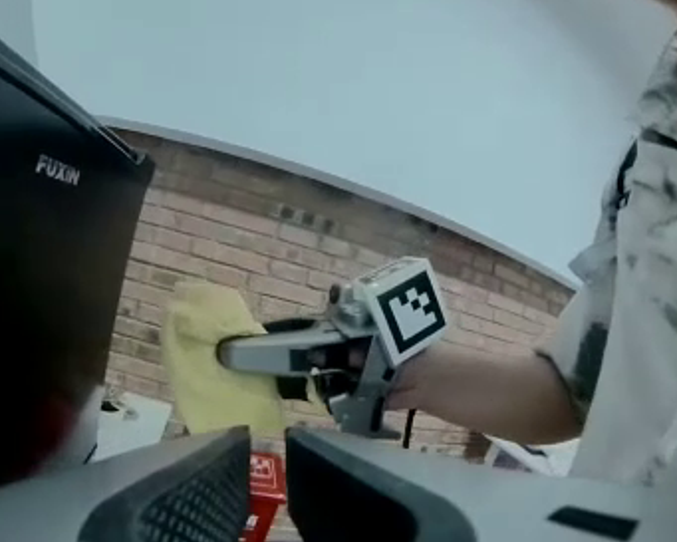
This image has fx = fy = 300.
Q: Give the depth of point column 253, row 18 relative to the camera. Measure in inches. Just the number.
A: 26.8
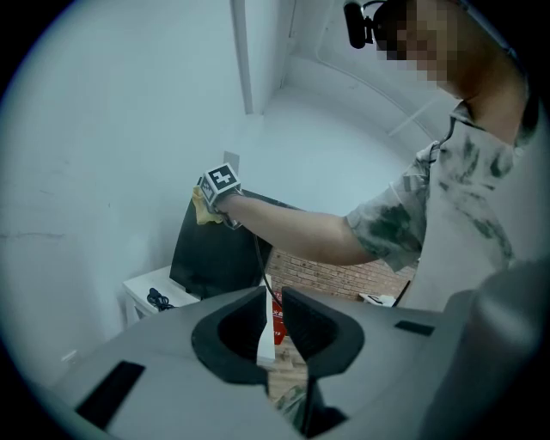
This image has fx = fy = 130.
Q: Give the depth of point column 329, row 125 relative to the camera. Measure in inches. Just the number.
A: 51.2
